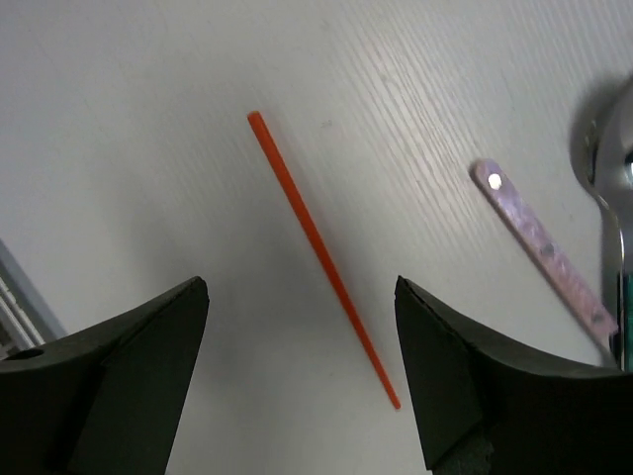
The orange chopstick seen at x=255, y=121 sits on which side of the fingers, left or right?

left

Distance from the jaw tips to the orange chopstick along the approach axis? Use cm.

9.9cm

